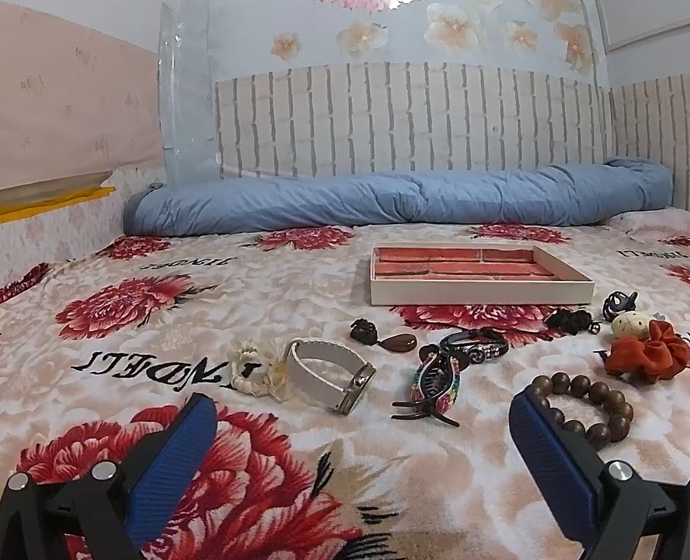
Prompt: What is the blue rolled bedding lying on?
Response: It is lying on the bed, at the far side against the wall.

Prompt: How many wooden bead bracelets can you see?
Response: Just one

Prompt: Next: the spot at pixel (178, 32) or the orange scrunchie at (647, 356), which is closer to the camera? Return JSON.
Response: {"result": "orange scrunchie at (647, 356)"}

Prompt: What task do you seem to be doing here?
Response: I seem to be tidying small accessories into a box.

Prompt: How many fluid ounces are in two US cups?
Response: 16 fluid ounces

